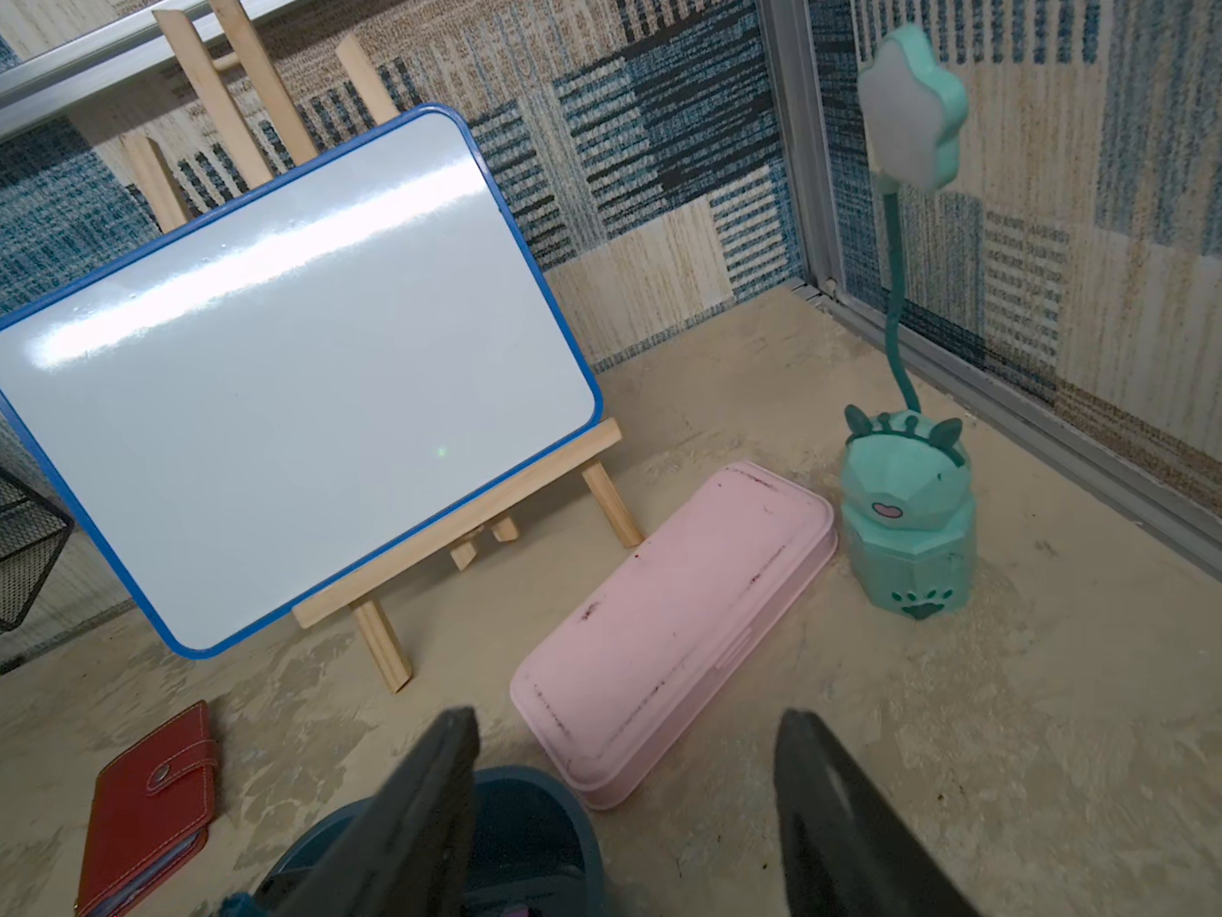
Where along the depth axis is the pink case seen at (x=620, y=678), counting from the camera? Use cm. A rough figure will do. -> It's about 31 cm away.
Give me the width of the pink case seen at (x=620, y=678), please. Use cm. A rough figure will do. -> Somewhere near 9 cm.
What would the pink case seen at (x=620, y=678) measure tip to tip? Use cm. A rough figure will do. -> I'd guess 20 cm.
